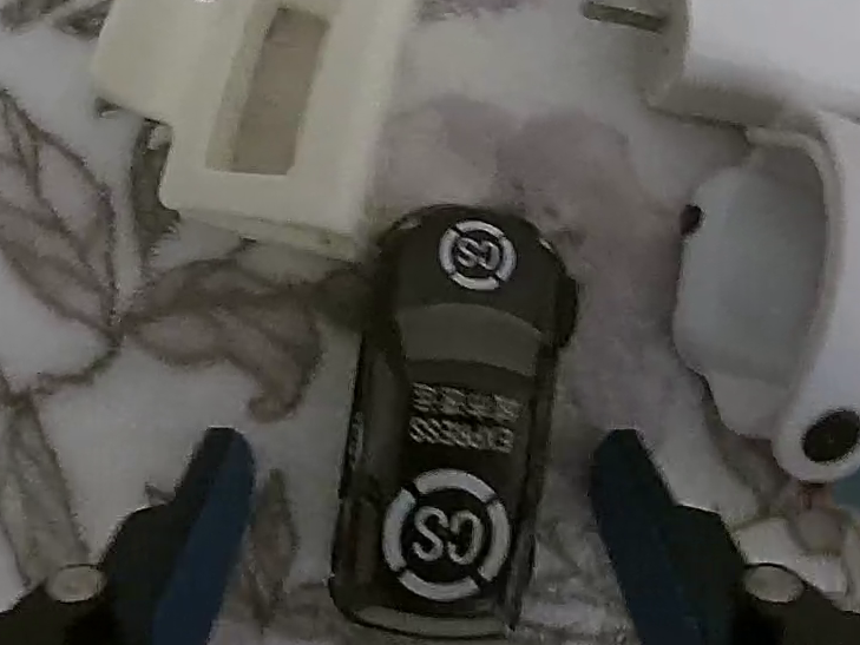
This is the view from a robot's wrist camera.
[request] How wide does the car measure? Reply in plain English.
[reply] Close to 3.0cm.
